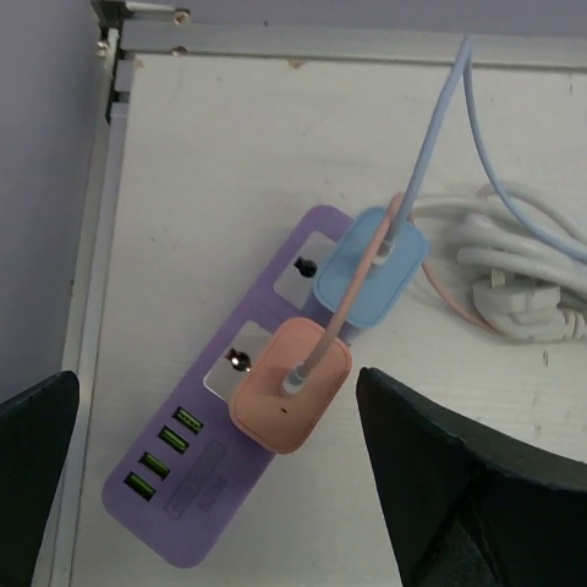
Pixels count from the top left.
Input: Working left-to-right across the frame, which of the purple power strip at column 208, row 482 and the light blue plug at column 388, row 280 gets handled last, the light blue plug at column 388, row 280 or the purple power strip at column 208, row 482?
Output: the light blue plug
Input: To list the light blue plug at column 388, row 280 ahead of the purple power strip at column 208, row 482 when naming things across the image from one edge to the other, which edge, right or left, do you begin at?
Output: right
